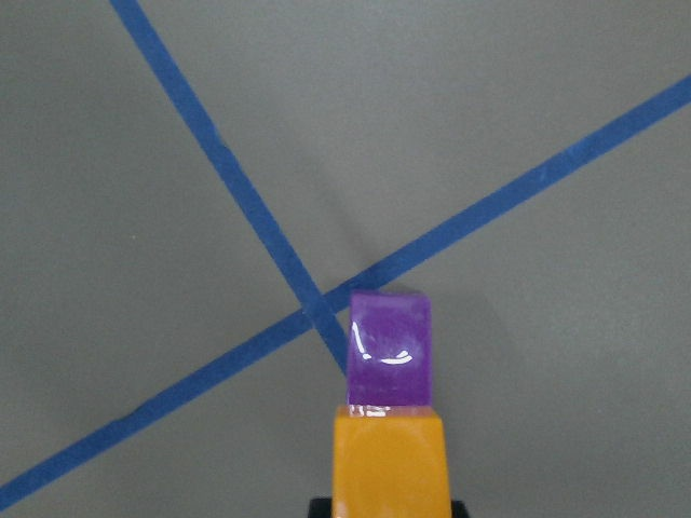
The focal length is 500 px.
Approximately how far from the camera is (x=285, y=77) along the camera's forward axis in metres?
0.210

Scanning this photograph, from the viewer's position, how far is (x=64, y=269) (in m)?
0.218

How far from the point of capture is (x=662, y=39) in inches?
7.95

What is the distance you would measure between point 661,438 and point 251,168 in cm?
20.7

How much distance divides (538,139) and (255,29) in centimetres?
12.6

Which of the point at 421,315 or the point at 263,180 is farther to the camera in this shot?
the point at 263,180

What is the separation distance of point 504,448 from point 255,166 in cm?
16.0

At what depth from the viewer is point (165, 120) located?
0.698ft

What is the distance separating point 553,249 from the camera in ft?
0.681

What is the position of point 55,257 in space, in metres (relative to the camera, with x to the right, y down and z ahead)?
(-0.127, 0.000, 0.218)

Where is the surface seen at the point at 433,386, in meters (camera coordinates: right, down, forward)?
(0.037, 0.055, 0.212)

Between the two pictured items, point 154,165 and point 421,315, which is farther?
point 154,165

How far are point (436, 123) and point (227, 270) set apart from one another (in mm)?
108

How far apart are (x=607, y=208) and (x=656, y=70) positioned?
59mm

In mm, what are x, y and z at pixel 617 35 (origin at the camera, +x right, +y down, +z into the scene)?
(110, -91, 203)

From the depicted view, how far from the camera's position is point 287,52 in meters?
0.209

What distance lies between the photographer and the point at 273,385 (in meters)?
0.216

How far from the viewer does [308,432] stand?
0.709ft

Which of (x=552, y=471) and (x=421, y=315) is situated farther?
(x=552, y=471)

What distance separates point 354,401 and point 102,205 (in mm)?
136

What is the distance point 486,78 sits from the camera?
0.206 m
